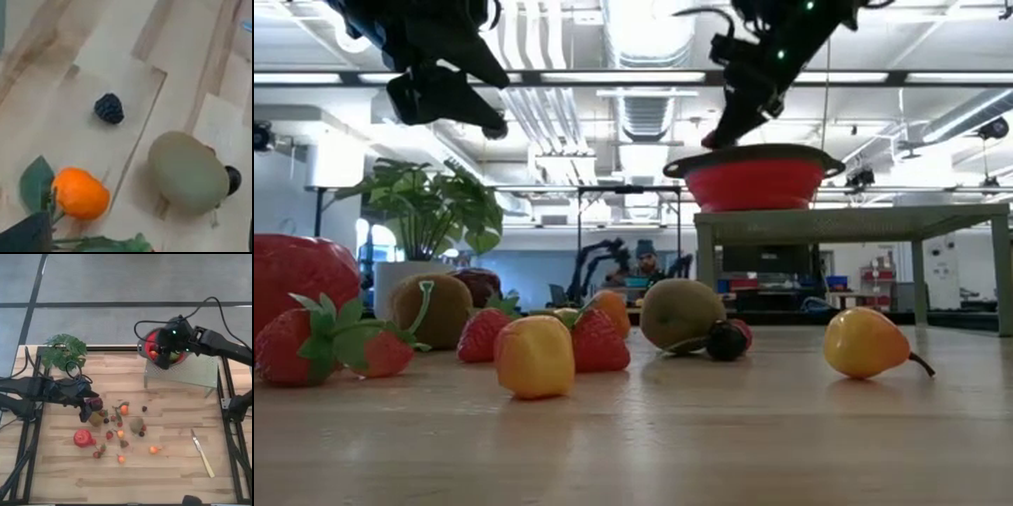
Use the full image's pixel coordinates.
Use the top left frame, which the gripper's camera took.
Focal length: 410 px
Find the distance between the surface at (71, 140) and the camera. I'd say 34.7 cm.
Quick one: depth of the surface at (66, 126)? 35.4 cm, roughly.
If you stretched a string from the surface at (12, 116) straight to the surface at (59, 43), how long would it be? The distance is about 9.8 cm.
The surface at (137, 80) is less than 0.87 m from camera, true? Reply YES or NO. YES
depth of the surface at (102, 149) About 35.1 cm.
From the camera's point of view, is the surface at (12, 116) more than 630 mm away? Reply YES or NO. NO
